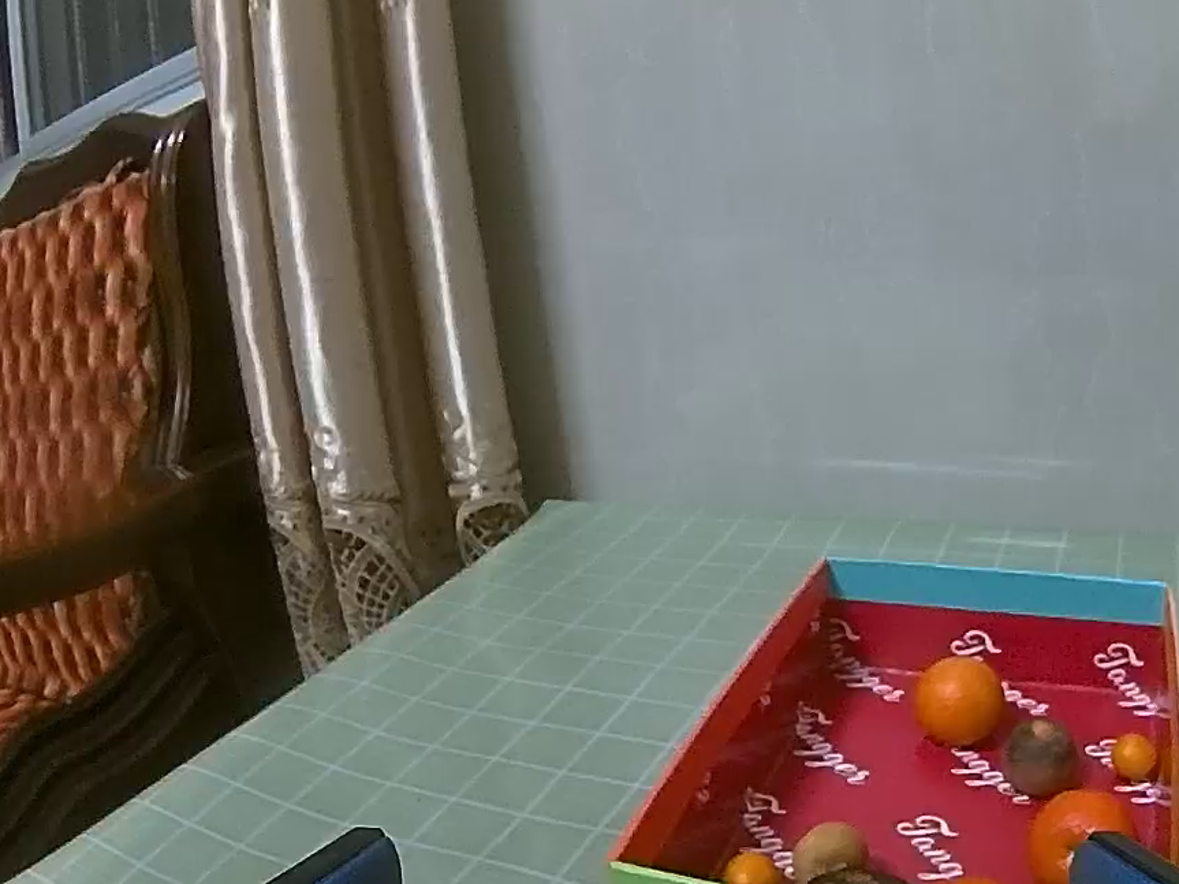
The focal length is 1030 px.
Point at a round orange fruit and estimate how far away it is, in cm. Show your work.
Location: (955, 694)
Endpoints: (913, 701), (1004, 701)
Size in the image = 1004 - 913 = 91 px
Actual size: about 3.9 cm
Depth = focal length * actual size / size in the image = 1030 * 3.9 / 91 = 44.1 cm
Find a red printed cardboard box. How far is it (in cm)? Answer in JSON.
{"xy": [810, 737], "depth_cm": 45.2}
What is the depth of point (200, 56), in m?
0.648
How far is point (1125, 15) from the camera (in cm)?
54.3
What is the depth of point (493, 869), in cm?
38.2
